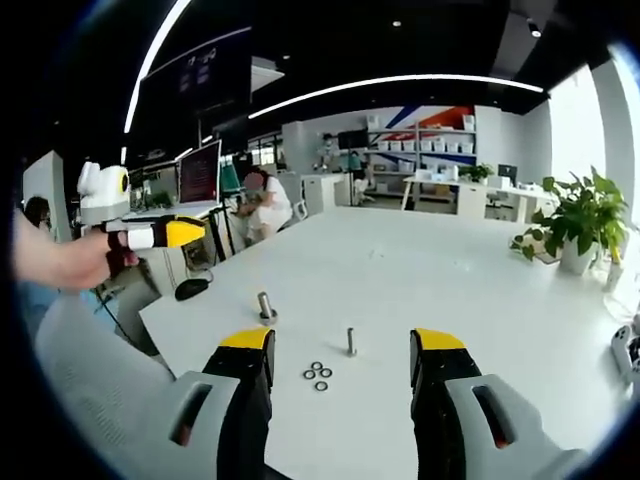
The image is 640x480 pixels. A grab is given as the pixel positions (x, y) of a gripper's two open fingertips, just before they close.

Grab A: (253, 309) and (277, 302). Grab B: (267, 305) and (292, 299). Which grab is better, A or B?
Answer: A

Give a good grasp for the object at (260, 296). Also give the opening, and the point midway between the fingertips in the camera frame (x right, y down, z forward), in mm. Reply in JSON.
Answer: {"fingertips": [[252, 309], [280, 305]], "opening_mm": 58, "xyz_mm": [-139, 137, 380]}

